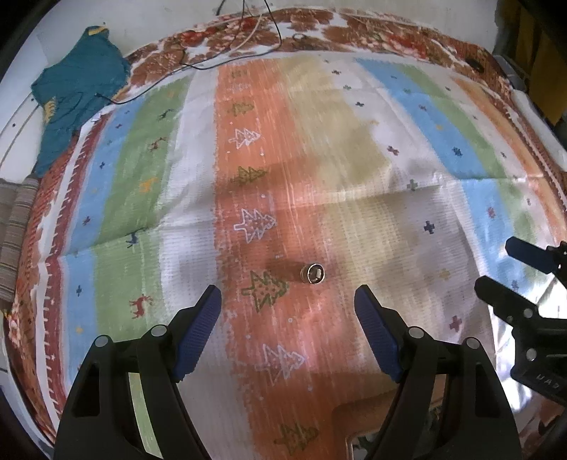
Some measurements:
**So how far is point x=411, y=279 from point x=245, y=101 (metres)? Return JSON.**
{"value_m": 0.345}

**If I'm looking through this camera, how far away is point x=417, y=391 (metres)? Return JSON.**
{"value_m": 0.044}

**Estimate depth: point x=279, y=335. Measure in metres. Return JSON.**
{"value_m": 0.175}

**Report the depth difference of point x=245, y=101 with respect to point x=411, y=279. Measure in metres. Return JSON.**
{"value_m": 0.109}

